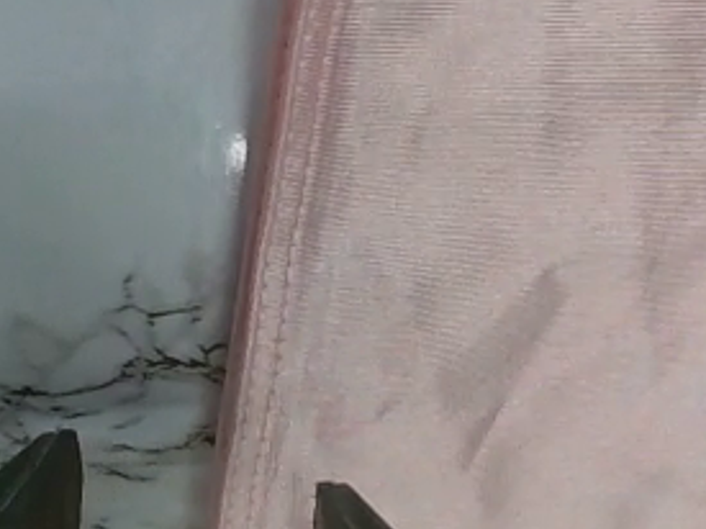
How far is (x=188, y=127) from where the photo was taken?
14.6cm

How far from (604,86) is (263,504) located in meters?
0.090

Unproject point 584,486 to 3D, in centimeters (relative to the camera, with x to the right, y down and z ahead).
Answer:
(4.6, 4.4, 20.3)

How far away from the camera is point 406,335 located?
0.569 ft

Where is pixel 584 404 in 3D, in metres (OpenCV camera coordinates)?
(0.043, 0.027, 0.193)

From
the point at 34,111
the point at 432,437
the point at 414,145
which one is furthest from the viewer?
the point at 432,437

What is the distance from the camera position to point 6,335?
0.149m

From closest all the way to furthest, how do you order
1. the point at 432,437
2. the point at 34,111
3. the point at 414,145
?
1. the point at 34,111
2. the point at 414,145
3. the point at 432,437

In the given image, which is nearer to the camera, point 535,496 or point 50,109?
point 50,109

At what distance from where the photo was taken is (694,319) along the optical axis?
0.193 m

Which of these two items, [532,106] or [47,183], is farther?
[532,106]

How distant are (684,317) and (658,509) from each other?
46 millimetres

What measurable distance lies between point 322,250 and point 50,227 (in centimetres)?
4.3

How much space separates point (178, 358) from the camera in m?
0.161

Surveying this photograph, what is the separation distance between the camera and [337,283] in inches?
6.49

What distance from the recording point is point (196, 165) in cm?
14.9

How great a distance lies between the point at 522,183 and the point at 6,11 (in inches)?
3.30

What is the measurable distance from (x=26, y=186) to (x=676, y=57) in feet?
0.335

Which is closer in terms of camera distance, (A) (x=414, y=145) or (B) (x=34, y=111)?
(B) (x=34, y=111)

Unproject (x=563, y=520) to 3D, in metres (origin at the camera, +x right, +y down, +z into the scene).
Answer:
(0.042, 0.052, 0.205)

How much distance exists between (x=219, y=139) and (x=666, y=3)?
71 mm

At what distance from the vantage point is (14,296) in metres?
0.147

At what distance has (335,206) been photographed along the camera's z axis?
15.9cm
